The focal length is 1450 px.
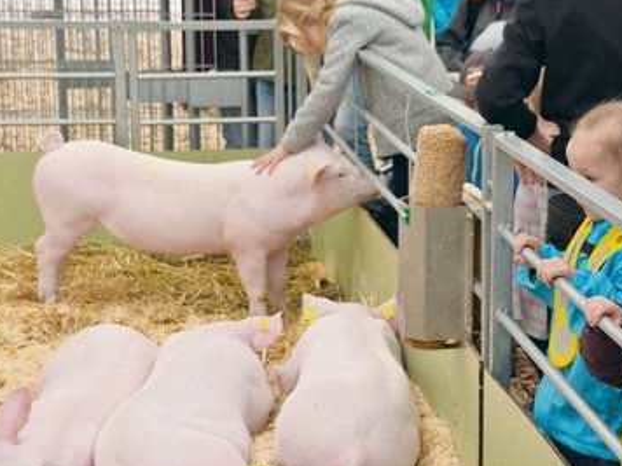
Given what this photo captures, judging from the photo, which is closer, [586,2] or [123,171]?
[586,2]

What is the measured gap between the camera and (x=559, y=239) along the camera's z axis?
10.9ft

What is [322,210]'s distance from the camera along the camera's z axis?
4.91 meters

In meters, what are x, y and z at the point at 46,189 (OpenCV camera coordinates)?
(-0.95, -0.16, 5.25)

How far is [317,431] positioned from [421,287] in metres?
0.43

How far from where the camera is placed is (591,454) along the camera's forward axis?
9.16 feet

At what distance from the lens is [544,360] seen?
9.45 ft

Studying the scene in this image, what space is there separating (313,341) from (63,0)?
299 centimetres

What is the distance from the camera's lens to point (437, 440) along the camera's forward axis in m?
3.77

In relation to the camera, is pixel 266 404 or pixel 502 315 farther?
pixel 266 404

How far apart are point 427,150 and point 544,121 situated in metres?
0.67

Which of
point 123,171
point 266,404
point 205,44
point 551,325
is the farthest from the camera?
point 205,44

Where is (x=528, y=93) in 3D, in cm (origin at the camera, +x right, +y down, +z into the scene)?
(51, -33, 340)

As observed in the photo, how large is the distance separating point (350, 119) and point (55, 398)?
1991mm

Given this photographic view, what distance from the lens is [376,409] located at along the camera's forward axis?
3.51 meters

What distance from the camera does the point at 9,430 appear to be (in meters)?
3.35

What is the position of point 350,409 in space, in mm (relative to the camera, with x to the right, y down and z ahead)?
(95, 424, 3487)

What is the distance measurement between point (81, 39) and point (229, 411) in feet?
12.1

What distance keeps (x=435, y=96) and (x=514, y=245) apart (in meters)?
0.80

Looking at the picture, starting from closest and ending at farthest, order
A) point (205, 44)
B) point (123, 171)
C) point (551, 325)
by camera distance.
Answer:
point (551, 325)
point (123, 171)
point (205, 44)

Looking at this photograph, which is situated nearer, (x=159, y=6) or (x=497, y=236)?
(x=497, y=236)

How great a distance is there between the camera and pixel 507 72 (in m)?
3.34

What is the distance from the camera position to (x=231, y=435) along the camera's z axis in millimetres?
3604
